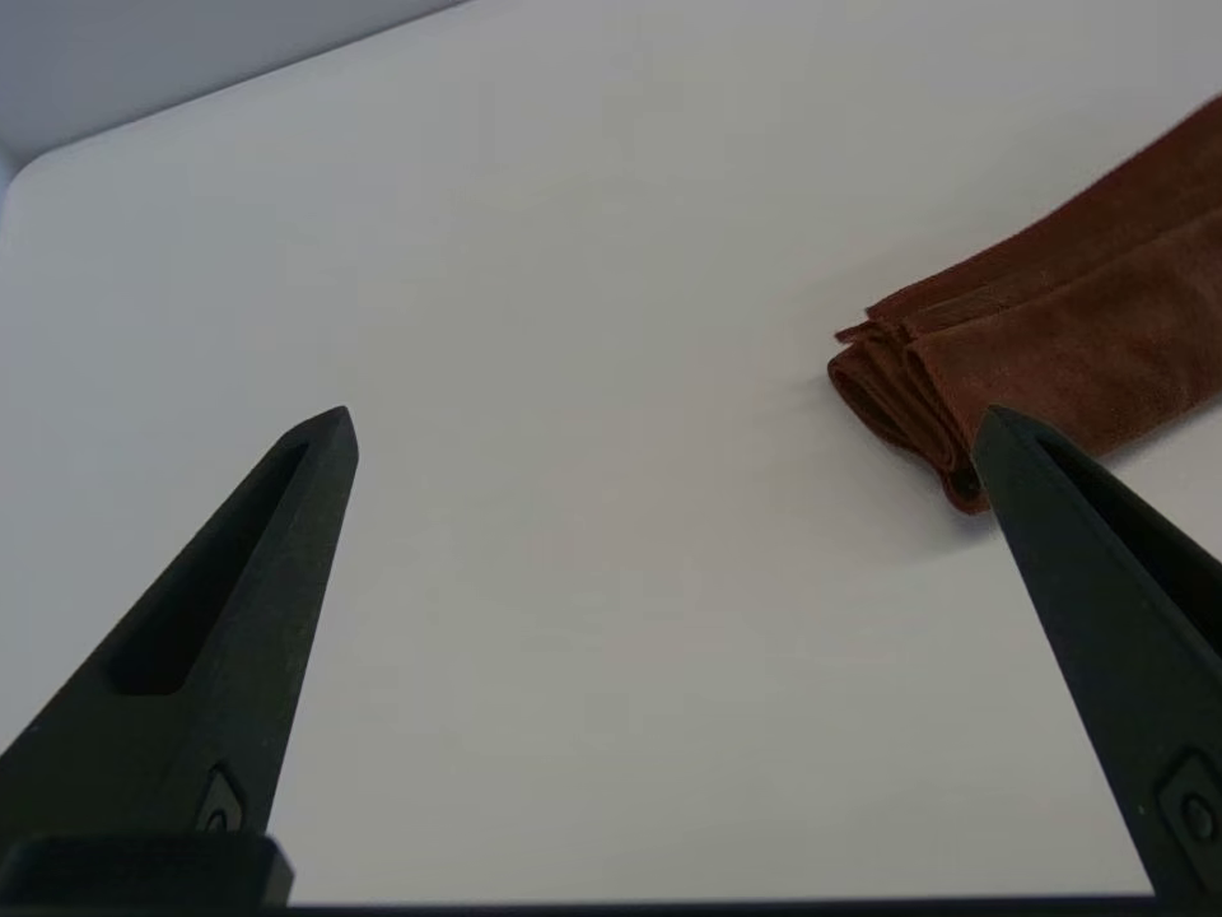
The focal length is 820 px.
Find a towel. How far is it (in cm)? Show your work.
Location: (1123, 305)
Edge pixels: (1076, 197), (1202, 406)
Span in the image = sqrt((1202 - 1076)^2 + (406 - 197)^2) = 244 px
Actual span: about 8.7 cm
Depth = focal length * actual span / span in the image = 820 * 8.7 / 244 = 29.2 cm
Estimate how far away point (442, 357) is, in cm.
37.6
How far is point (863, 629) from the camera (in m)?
0.282
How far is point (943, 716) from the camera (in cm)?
26.4
